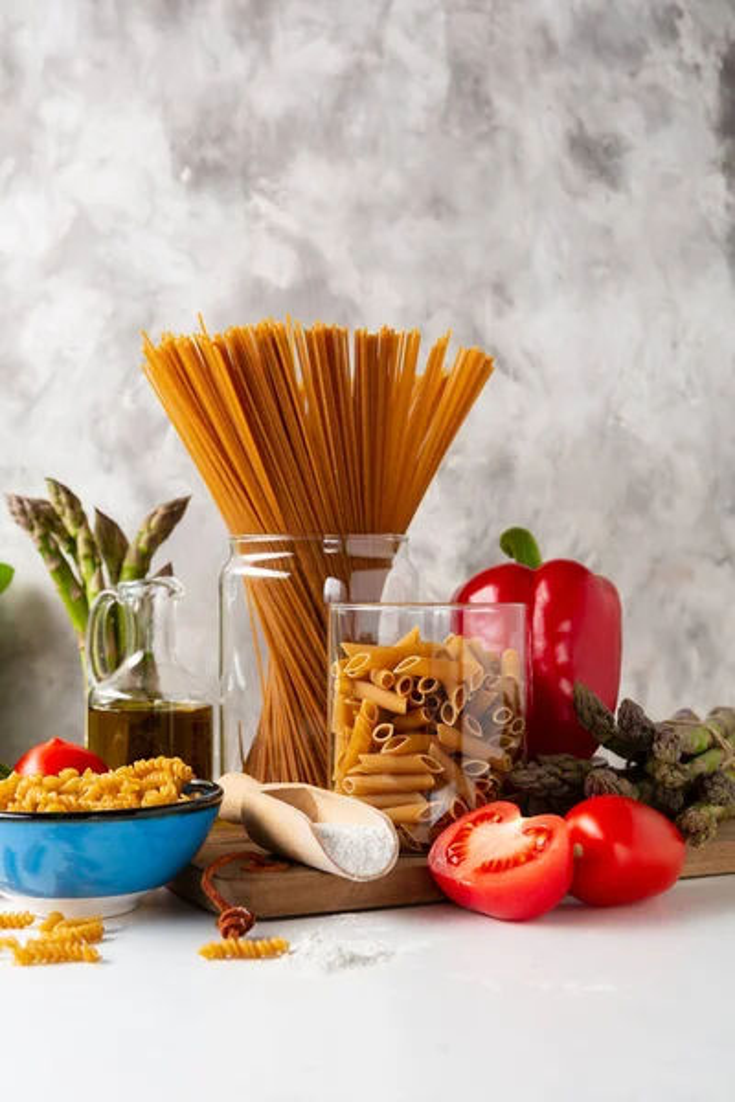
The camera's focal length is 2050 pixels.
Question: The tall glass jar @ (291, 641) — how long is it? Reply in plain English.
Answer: 88 millimeters.

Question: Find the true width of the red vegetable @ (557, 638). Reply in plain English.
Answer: 57 millimeters or so.

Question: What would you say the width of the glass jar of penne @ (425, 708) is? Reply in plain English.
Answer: It's about 63 millimeters across.

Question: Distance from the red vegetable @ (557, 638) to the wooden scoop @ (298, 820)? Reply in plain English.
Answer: My estimate is 163 millimeters.

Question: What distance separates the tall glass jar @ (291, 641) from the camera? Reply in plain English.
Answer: Estimated at 726 millimeters.

